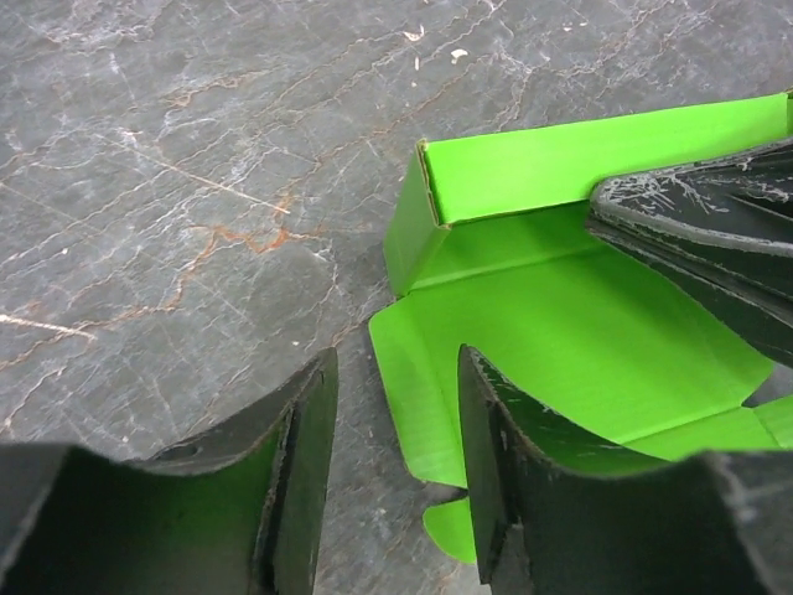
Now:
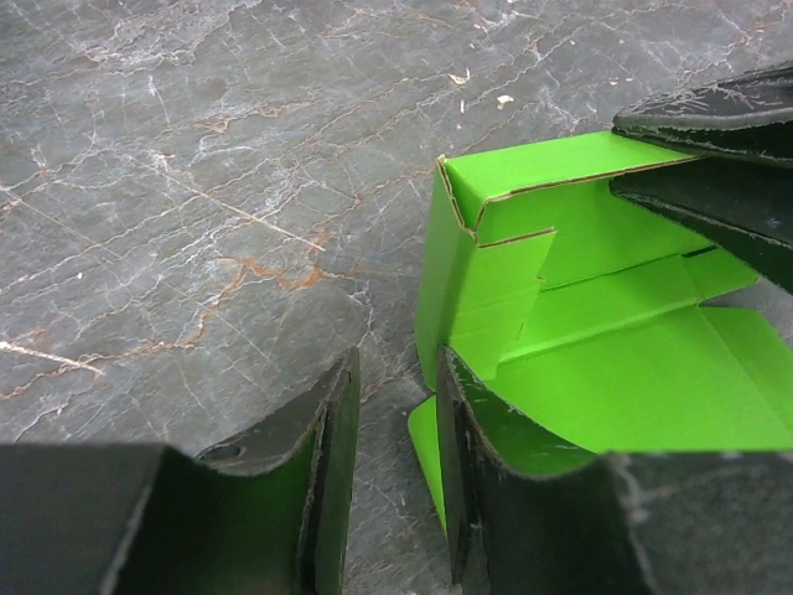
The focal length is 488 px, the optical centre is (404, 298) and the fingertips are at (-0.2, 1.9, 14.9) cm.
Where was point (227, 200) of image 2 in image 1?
[195, 171]
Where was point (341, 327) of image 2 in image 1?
[308, 283]
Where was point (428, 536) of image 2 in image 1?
[393, 462]
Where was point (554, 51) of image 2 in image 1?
[507, 1]
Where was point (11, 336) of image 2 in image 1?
[9, 309]
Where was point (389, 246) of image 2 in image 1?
[350, 205]
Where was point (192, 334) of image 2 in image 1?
[172, 297]
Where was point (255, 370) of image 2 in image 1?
[232, 326]
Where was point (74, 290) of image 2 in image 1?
[61, 265]
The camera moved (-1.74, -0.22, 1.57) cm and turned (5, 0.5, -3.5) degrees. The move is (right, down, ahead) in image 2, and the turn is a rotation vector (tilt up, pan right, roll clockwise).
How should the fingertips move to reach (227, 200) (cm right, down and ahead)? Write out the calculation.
Same point in image 1: (195, 171)
Lens distortion: small
With the camera's turn undone = (195, 171) rotated by (-5, -0.5, 3.5) degrees = (201, 203)
Shift in x = 201 - 227 = -26 px
Pixels from centre = 201 - 404 = -203 px
Depth = (focal length * move right - pixels from centre * move ahead) / shift = (488 * (-1.74) - (-203) * 1.57) / (-26) = (-849.12 - (-318.71)) / (-26) = -530.41 / (-26) = 20.4 cm
Right of the camera = (x - centre x) * depth / focal length = (227 - 404) * 20.4 / 488 = -7.4 cm
Down from the camera = (y - centre y) * depth / focal length = (200 - 298) * 20.4 / 488 = -4.1 cm
From the fingertips = (right, down, depth) - fingertips = (-7.4, -4.1, 20.4) - (-0.2, 1.9, 14.9) = (-7.2, -6.0, 5.5) cm
Between the fingers? no
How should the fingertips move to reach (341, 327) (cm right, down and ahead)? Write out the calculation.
Same point in image 1: (308, 283)
Lens distortion: small
With the camera's turn undone = (308, 283) rotated by (-5, -0.5, 3.5) degrees = (303, 320)
Shift in x = 303 - 341 = -38 px
Pixels from centre = 303 - 404 = -101 px
Depth = (focal length * move right - pixels from centre * move ahead) / shift = (488 * (-1.74) - (-101) * 1.57) / (-38) = (-849.12 - (-158.57)) / (-38) = -690.55 / (-38) = 18.2 cm
Right of the camera = (x - centre x) * depth / focal length = (341 - 404) * 18.2 / 488 = -2.3 cm
Down from the camera = (y - centre y) * depth / focal length = (327 - 298) * 18.2 / 488 = 1.1 cm
From the fingertips = (right, down, depth) - fingertips = (-2.3, 1.1, 18.2) - (-0.2, 1.9, 14.9) = (-2.1, -0.8, 3.3) cm
Between the fingers? no
